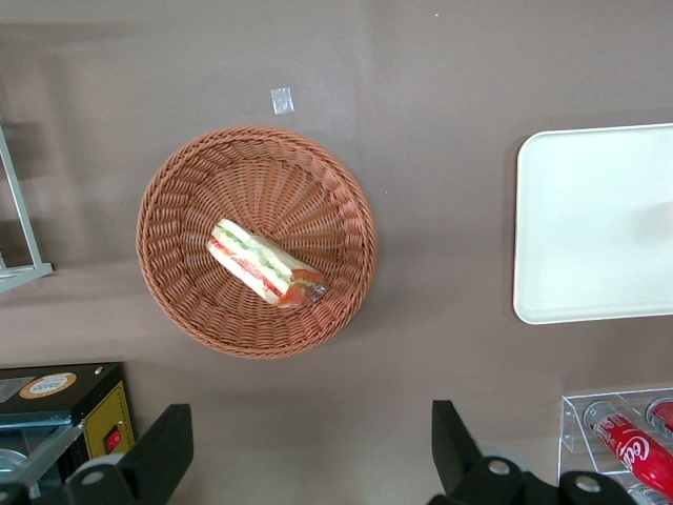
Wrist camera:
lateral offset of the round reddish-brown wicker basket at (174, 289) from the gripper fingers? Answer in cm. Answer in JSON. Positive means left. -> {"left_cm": 20.2}
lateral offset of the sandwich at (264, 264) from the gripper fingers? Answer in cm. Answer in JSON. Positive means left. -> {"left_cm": 7.1}
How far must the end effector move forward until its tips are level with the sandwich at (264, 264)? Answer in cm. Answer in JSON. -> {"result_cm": 30.3}
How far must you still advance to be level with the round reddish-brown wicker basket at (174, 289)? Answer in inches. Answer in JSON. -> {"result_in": 14.4}
